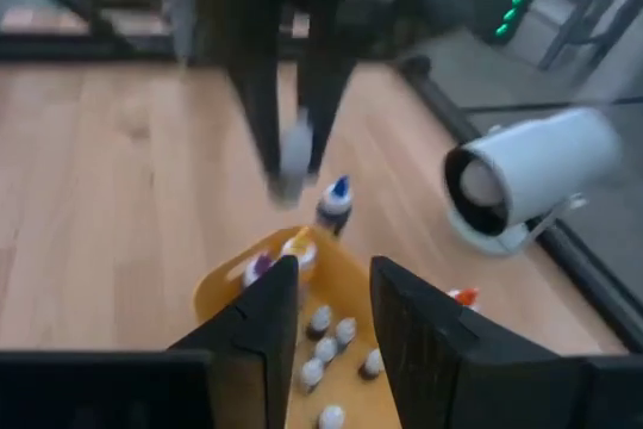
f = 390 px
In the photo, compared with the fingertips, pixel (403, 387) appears lower.
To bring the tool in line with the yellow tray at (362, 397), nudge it right.
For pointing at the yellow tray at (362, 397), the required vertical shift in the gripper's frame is down.
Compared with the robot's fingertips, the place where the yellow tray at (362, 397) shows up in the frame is lower.
